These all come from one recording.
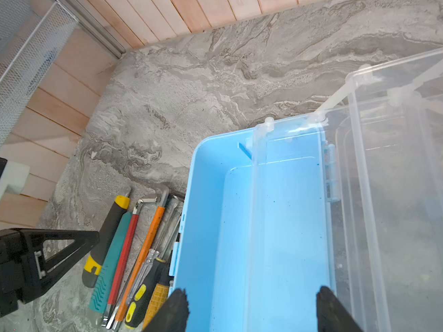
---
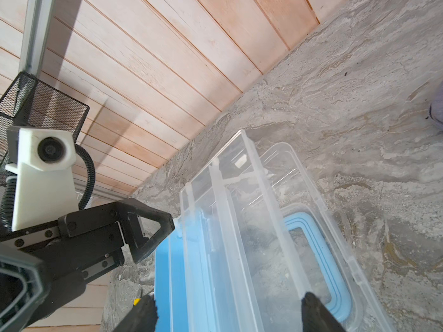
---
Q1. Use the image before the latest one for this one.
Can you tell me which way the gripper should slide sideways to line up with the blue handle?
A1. left

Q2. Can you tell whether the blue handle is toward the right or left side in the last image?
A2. right

